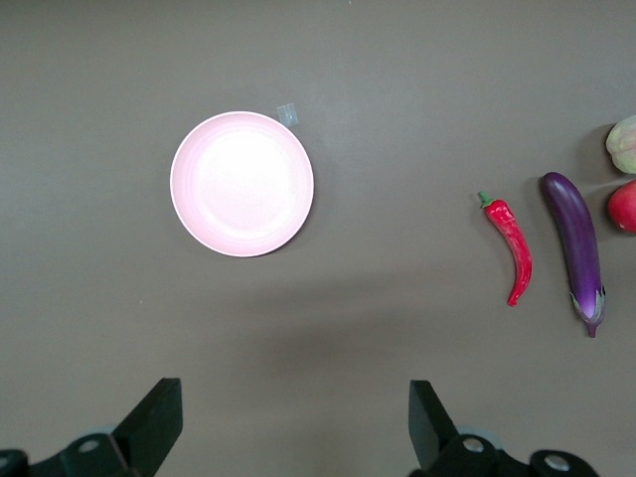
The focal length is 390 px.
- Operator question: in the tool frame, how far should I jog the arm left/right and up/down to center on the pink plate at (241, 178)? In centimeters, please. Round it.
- 10 centimeters left, 12 centimeters up.
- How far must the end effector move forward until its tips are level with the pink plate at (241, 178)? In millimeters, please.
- About 392 millimeters.
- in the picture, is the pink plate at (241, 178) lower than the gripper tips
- No.
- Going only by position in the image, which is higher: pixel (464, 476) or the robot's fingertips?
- The robot's fingertips.
